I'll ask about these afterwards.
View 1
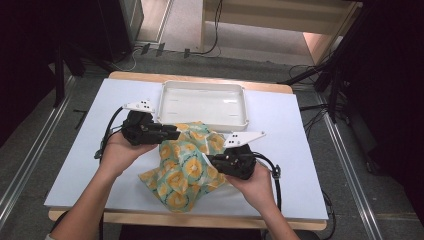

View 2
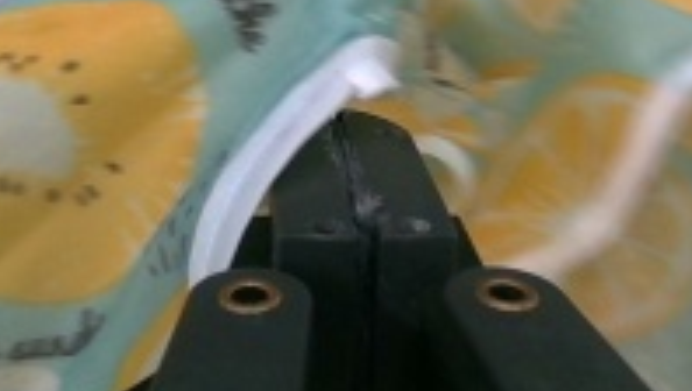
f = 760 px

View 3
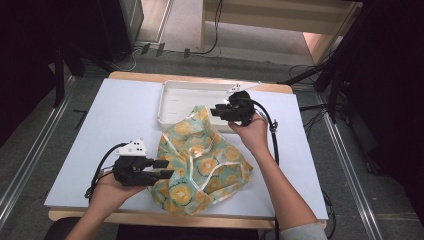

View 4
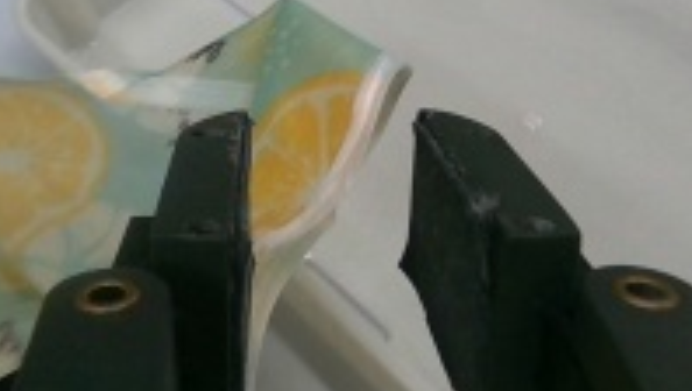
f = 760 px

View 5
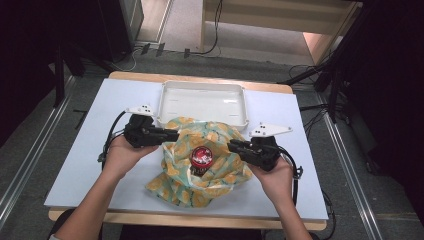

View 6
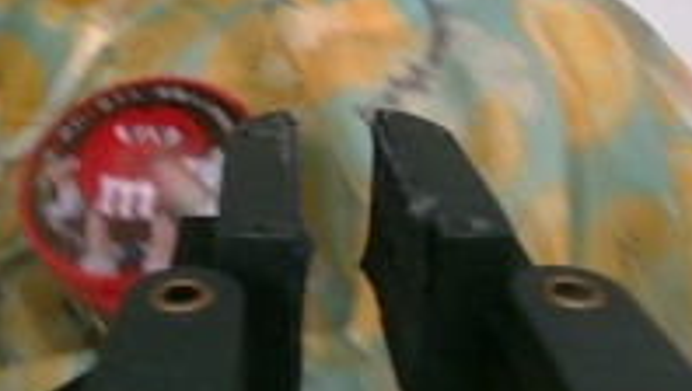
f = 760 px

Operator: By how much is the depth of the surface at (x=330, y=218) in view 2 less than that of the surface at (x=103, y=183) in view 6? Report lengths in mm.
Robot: 93 mm
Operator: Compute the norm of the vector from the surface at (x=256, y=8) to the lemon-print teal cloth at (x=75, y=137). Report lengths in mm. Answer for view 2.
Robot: 36 mm
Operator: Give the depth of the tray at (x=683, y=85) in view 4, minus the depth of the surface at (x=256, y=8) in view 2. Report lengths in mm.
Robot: 141 mm
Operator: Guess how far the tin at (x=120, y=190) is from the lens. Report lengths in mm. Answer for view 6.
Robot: 181 mm
